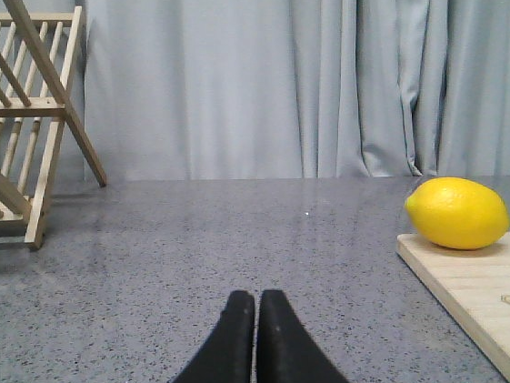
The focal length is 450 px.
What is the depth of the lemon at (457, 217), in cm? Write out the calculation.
Actual size ≈ 6.3 cm
Opposite edges: (457, 177), (457, 248)
Size in pixels = 248 − 177 = 71 px
Depth = focal length × actual size ÷ size in pixels = 450 × 6.3 ÷ 71 = 39.9 cm
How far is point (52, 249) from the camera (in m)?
0.478
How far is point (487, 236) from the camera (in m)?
0.390
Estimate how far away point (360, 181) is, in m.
0.753
